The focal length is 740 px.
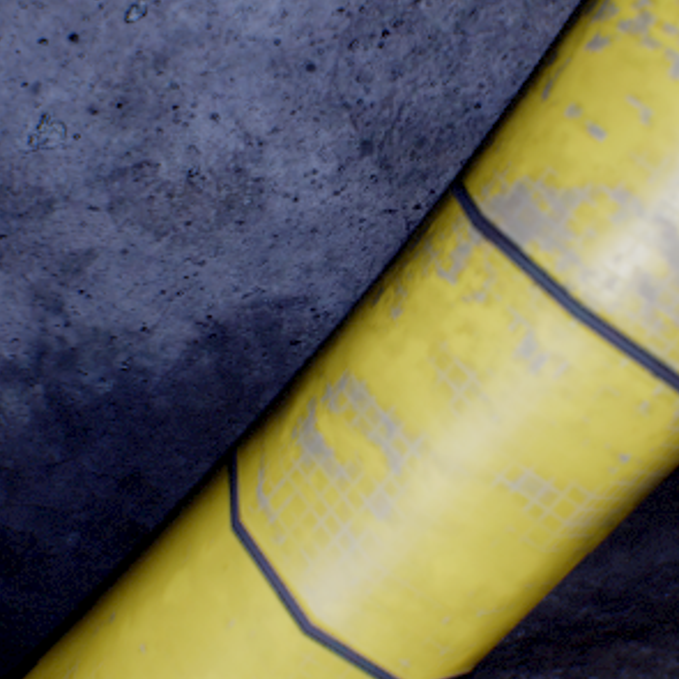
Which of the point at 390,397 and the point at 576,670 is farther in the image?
the point at 576,670

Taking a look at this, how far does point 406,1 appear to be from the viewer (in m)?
1.10

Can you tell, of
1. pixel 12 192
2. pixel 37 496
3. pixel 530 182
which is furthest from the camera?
pixel 37 496

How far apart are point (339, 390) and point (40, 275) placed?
740 mm

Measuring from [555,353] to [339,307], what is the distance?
64 centimetres

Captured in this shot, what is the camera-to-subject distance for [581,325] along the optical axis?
70cm

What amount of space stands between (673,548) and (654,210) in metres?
0.90

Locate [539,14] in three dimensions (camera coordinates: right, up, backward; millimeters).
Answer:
(313, 503, -1083)

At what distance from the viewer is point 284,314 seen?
1333 millimetres

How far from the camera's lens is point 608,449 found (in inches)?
29.5

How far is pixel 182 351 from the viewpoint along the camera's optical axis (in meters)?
1.39

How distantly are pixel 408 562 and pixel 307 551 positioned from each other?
0.12m

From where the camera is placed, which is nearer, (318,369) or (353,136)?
(318,369)

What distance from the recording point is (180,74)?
46.7 inches

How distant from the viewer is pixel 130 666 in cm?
94

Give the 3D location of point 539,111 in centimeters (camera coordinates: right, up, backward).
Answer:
(22, 24, -75)

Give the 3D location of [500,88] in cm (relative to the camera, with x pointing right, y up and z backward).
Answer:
(26, 40, -113)

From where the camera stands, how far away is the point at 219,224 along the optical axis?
1.28m

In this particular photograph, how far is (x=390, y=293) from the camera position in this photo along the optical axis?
2.90 feet

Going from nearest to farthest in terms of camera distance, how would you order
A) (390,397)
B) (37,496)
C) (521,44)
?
(390,397) < (521,44) < (37,496)

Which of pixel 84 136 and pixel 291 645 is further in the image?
pixel 84 136

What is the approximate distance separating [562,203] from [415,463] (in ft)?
1.02

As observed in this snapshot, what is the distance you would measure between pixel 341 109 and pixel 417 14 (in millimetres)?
188
